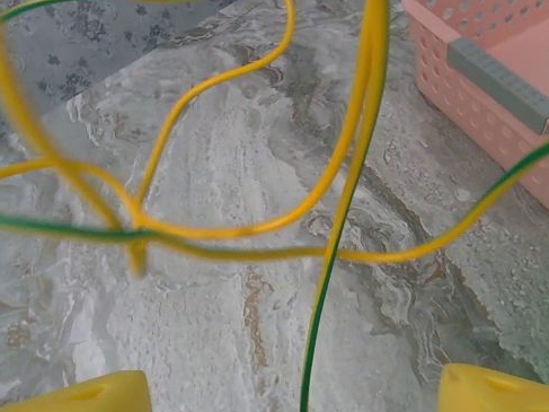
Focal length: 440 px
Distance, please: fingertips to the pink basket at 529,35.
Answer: ~38.7 centimeters
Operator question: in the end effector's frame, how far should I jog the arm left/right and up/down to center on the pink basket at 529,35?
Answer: 20.1 centimeters right / 5.7 centimeters up
